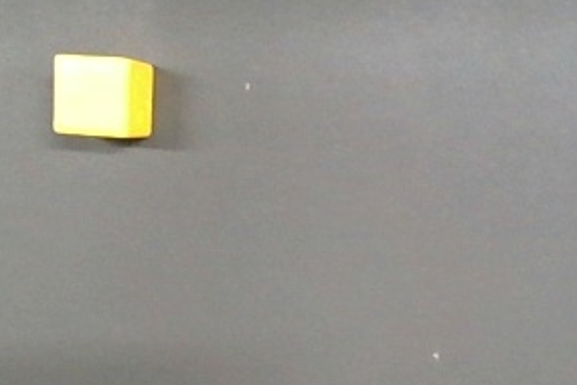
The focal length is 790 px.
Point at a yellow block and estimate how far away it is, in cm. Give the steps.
Location: (102, 92)
Opposite edges: (56, 95), (153, 98)
Apparent size = sqrt((153 - 56)^2 + (98 - 95)^2) = 97 px
Physical size: about 6.4 cm
Distance = focal length * physical size / apparent size = 790 * 6.4 / 97 = 52.1 cm
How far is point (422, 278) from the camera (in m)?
0.56
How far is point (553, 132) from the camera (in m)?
0.54
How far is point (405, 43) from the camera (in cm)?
53.3
